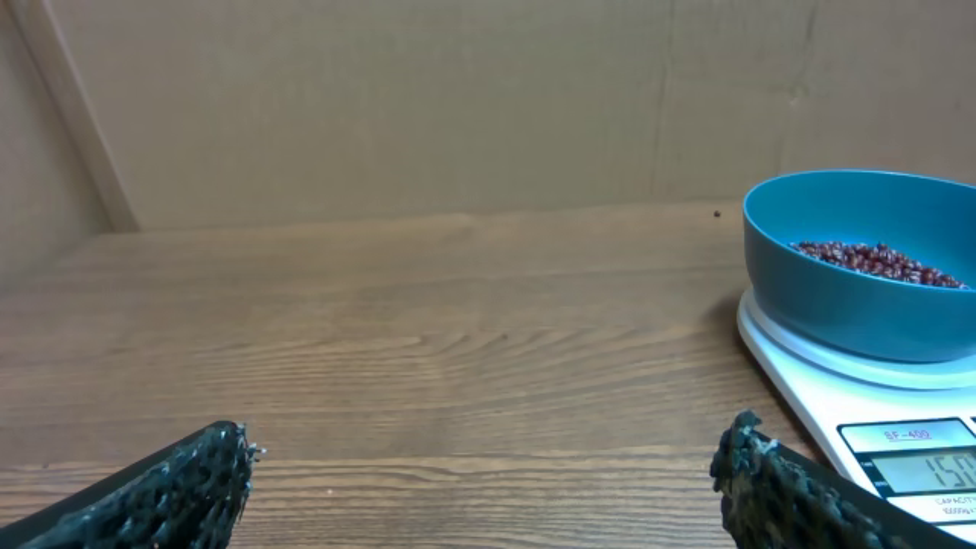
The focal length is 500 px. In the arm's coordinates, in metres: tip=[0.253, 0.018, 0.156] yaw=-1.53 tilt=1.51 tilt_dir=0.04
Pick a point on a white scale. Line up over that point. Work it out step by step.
White scale: pixel (889, 424)
Going straight down, the gripper lands: below the image
Gap right in the image: about 0.209 m
Gap up in the image: about 0.124 m
Image right, in the arm's axes = (cos(yaw), sin(yaw)) = (cos(-1.53), sin(-1.53)) = (0.041, -0.999)
Image up, in the arm's axes = (-sin(yaw), cos(yaw)) = (0.999, 0.041)
Move = gap right * image right + gap up * image up = 0.209 * (0.041, -0.999) + 0.124 * (0.999, 0.041) = (0.132, -0.204) m
Goal = tip + move = (0.253, 0.018) + (0.132, -0.204) = (0.385, -0.186) m
Distance to move = sqrt(0.132^2 + (-0.204)^2) = 0.243 m
Lined up before moving (within 0.02 m)? 0.243 >= 0.02, so no
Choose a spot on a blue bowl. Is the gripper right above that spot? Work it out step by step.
Blue bowl: pixel (879, 317)
Going straight down, the gripper lands: below the image
Gap right in the image: about 0.203 m
Gap up in the image: about 0.149 m
Image right, in the arm's axes = (cos(yaw), sin(yaw)) = (cos(-1.53), sin(-1.53)) = (0.041, -0.999)
Image up, in the arm's axes = (-sin(yaw), cos(yaw)) = (0.999, 0.041)
Move = gap right * image right + gap up * image up = 0.203 * (0.041, -0.999) + 0.149 * (0.999, 0.041) = (0.157, -0.197) m
Goal = tip + move = (0.253, 0.018) + (0.157, -0.197) = (0.410, -0.179) m
Distance to move = sqrt(0.157^2 + (-0.197)^2) = 0.252 m
Lined up (within 0.02 m)? 0.252 >= 0.02, so no
